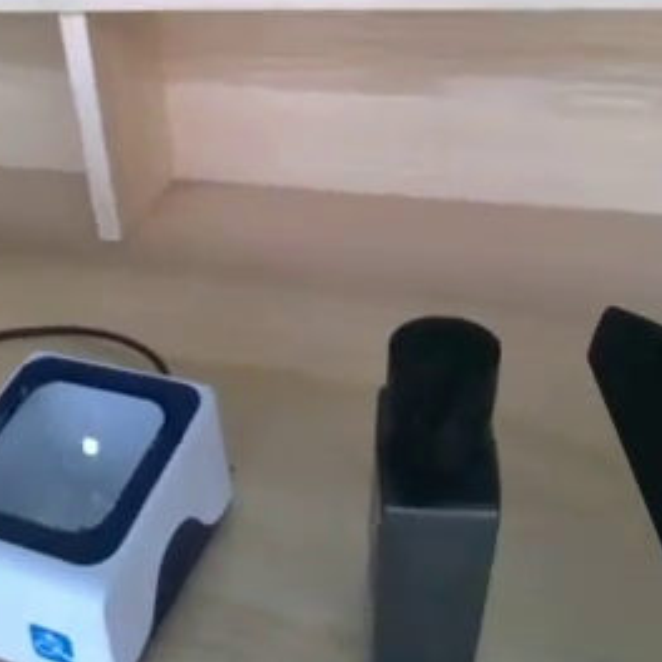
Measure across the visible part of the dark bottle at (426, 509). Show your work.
Physical size ≈ 3.0 cm
Edge pixels: (377, 507), (500, 513)
Size in the image = √((500 - 377)² + (513 - 507)²) = 123 px
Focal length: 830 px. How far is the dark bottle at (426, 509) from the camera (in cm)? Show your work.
Depth = focal length · physical size / size in the image = 830 · 3.0 / 123 = 20.2 cm
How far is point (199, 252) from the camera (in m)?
0.51
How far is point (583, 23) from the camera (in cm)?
44.0
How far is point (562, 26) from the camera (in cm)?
44.4
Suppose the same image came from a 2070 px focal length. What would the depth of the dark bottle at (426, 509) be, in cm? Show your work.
Depth = focal length · physical size / size in the image = 2070 · 3.0 / 123 = 50.5 cm
